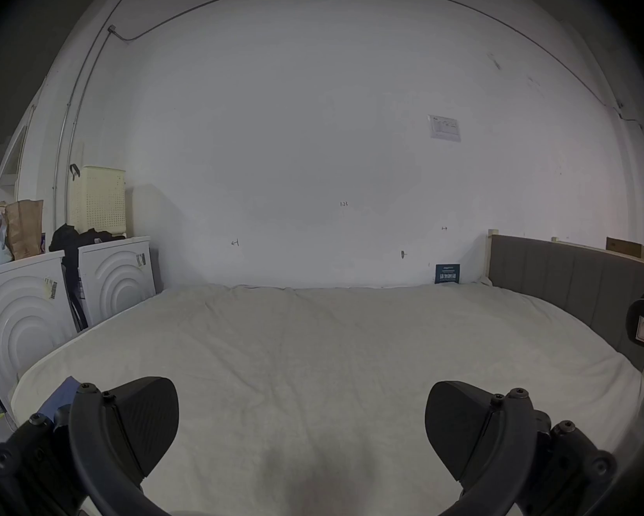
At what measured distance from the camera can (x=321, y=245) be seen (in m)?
1.248

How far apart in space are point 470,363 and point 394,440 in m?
0.319

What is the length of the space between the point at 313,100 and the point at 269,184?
593mm

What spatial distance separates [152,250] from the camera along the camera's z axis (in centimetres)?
128.7

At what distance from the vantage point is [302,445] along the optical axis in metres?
0.270

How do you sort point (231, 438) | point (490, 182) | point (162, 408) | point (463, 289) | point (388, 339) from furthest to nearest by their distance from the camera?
point (490, 182)
point (463, 289)
point (388, 339)
point (231, 438)
point (162, 408)

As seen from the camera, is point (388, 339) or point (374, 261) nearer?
point (388, 339)

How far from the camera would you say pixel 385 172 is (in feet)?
3.872

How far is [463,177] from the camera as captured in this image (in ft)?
3.811

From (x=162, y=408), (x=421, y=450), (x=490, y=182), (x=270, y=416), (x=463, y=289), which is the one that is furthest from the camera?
(x=490, y=182)

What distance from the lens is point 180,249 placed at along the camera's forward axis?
1.277 m

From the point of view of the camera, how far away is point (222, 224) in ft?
4.091

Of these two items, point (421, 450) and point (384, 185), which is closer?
point (421, 450)

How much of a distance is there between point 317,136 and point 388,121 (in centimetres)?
43.7

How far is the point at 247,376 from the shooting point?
0.440 meters

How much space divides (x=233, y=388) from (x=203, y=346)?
0.213 m

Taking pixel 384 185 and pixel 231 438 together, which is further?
pixel 384 185

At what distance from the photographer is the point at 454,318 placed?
0.724 metres

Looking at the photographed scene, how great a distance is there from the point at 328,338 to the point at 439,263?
942 millimetres

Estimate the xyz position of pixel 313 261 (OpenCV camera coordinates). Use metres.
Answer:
(-0.046, 0.022, 1.260)

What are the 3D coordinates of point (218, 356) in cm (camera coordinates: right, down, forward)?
(-27.2, 26.0, 50.5)

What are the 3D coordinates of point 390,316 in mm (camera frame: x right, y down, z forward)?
(259, 214, 786)

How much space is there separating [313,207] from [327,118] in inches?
21.62
